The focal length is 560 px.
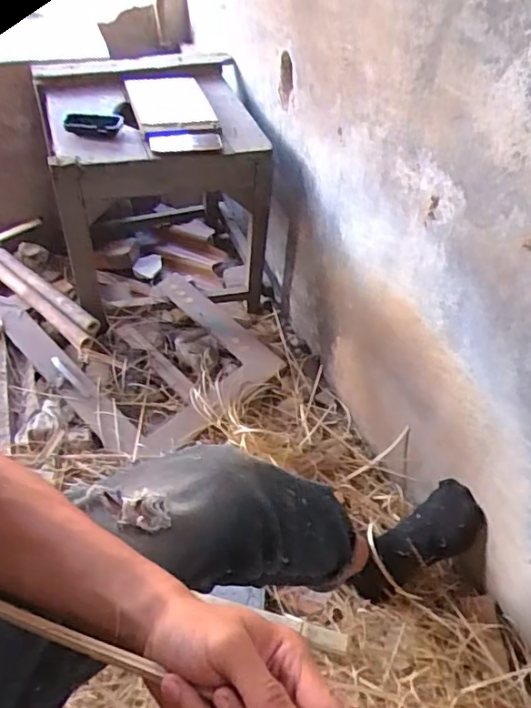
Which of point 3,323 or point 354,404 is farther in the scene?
point 3,323

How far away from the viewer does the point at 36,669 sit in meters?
0.448

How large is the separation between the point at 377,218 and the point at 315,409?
1.383 ft

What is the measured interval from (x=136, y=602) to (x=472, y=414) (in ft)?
1.780

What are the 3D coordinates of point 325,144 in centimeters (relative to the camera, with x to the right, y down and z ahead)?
(10.7, -37.0, 98.7)

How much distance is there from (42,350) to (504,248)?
97.4 cm

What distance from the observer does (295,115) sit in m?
1.074

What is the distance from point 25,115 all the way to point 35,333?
0.567m

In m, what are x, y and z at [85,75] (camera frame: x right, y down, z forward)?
(-0.431, -0.664, 1.335)

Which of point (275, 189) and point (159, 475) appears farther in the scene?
point (275, 189)

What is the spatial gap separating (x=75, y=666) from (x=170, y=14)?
5.592 ft

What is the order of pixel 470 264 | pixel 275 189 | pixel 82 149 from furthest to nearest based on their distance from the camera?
pixel 275 189, pixel 82 149, pixel 470 264

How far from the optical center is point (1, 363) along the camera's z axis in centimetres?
123.0

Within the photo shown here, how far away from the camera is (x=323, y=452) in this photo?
1033 millimetres

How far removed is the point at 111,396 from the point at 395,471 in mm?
588

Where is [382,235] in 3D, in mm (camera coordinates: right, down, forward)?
(183, -186, 877)

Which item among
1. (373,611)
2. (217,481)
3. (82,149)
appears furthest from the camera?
(82,149)

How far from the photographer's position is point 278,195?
1233 mm

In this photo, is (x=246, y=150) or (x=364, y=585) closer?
(x=364, y=585)

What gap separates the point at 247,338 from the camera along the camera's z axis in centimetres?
127.1

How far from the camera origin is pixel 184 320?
1.337 meters

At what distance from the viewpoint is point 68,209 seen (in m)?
1.143

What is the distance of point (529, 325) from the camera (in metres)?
0.626
